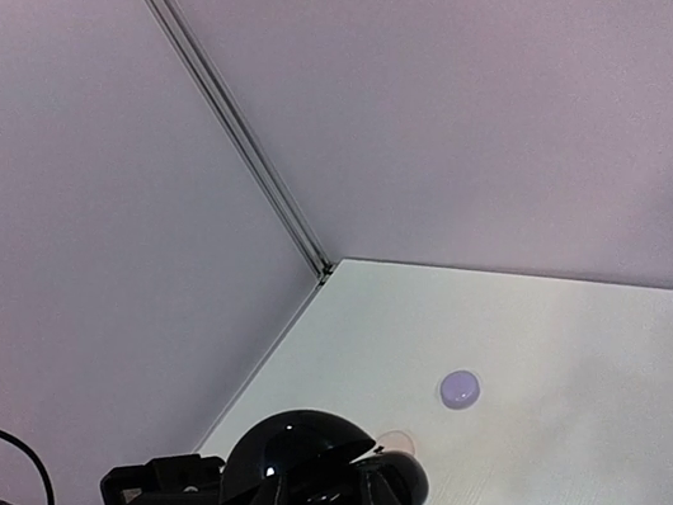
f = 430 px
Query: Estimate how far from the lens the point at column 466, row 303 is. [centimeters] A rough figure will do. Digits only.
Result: 62
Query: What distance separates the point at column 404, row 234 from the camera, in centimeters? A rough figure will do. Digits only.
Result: 71
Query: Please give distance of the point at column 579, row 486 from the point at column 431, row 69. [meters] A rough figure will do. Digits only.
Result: 0.49
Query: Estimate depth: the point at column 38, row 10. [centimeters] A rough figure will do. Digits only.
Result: 45
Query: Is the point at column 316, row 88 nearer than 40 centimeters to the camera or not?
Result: no
